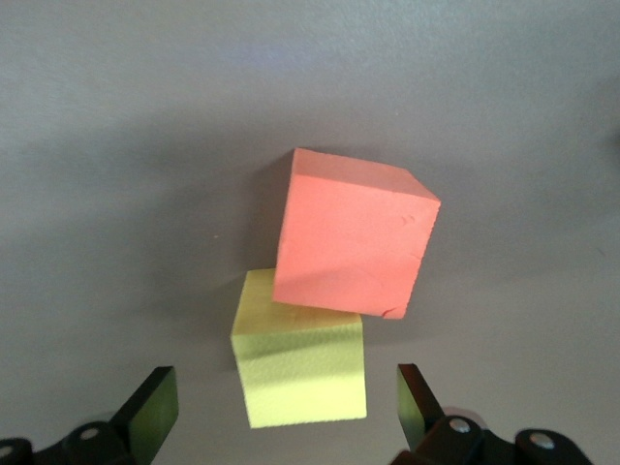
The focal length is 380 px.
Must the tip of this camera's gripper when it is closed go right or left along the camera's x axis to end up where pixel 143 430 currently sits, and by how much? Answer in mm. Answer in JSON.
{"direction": "left", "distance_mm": 43}

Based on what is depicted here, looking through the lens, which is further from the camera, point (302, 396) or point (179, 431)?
point (179, 431)

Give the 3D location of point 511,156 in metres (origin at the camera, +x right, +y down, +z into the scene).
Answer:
(0.108, -0.042, 0.203)

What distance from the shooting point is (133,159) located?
0.648 ft

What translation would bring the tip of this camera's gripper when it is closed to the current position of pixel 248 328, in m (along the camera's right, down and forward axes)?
(-0.018, -0.016, 0.008)

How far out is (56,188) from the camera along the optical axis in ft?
0.664

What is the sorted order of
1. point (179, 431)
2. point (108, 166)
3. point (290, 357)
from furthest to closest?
1. point (179, 431)
2. point (108, 166)
3. point (290, 357)

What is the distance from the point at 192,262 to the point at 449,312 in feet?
0.538

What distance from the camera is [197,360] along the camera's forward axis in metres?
0.250

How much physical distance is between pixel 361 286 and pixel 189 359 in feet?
0.487

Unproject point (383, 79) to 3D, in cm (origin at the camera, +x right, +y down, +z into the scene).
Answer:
(3.5, -7.7, 18.6)

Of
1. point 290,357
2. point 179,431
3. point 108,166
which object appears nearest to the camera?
point 290,357

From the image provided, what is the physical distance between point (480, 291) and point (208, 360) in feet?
0.601

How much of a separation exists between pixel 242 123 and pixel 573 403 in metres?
0.305

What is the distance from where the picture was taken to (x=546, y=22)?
0.178 metres

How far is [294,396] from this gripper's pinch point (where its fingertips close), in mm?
27

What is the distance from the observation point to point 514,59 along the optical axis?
0.184 m

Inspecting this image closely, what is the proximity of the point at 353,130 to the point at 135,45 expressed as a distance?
0.371ft

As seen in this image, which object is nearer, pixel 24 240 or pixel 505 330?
pixel 24 240

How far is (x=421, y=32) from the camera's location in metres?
0.178

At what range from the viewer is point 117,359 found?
0.813 feet

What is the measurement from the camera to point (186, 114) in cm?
19.0

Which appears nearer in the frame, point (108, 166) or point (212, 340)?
point (108, 166)

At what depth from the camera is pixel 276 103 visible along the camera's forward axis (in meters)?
0.189

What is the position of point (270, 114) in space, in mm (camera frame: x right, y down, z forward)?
(-21, -61, 191)

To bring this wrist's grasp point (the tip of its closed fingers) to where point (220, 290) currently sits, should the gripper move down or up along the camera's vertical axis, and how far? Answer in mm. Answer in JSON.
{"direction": "up", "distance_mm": 25}

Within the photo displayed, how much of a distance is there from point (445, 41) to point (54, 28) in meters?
0.184
